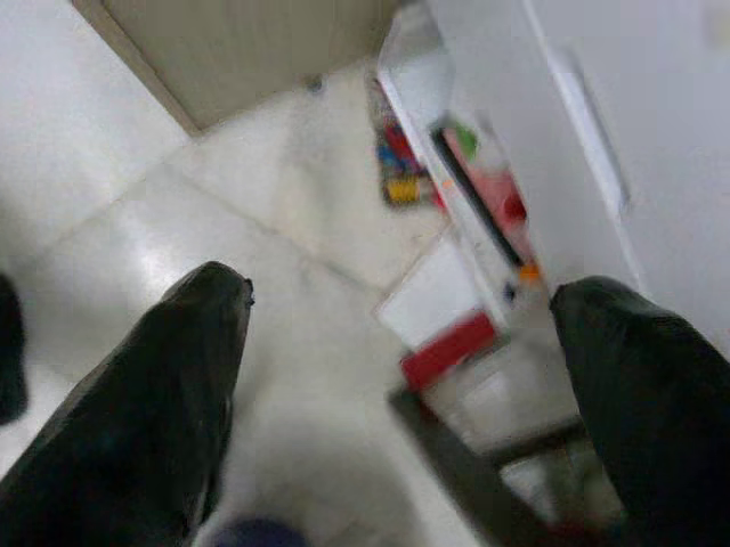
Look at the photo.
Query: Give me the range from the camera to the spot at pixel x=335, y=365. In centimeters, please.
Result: 65.0 cm.
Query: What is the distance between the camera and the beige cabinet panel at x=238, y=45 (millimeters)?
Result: 440 mm.
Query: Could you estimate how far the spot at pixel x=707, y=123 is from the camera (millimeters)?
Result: 229 mm.
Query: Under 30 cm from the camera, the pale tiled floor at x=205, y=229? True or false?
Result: False.
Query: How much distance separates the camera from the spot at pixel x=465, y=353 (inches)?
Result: 25.2 in.
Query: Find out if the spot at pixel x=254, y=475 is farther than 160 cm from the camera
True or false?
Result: False.
